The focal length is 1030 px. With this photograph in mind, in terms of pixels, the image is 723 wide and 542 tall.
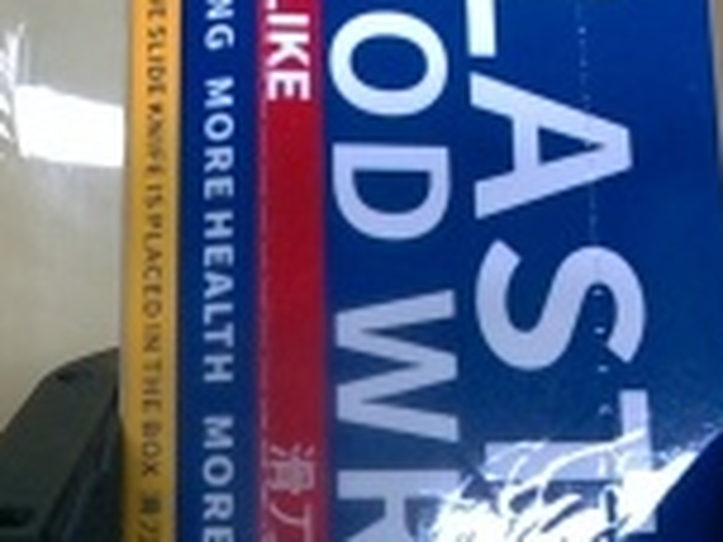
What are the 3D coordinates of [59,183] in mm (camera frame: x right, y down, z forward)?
(-73, -21, 246)

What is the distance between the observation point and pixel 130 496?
0.083 metres

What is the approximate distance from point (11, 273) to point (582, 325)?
0.603 feet

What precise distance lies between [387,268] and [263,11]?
0.026 meters

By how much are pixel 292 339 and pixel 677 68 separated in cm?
4.4

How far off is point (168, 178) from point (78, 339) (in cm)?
16.7

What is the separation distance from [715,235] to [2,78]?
19.4cm

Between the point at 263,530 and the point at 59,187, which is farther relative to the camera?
the point at 59,187

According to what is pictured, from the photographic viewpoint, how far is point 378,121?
9.3cm

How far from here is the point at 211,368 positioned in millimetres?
86

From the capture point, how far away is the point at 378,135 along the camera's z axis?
93 mm

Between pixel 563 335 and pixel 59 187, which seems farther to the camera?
pixel 59 187

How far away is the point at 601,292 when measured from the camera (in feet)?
0.300

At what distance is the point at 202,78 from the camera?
0.302 ft

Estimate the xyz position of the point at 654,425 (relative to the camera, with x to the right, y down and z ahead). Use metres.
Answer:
(0.025, 0.013, 0.089)

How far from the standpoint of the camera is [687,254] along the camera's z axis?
0.093 m

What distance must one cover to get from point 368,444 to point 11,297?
17.9 centimetres

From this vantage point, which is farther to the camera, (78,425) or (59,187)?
(59,187)

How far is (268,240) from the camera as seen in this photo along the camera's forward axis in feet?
0.293

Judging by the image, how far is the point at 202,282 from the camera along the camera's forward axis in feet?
0.288

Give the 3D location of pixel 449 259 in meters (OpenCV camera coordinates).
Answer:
(0.008, -0.001, 0.091)
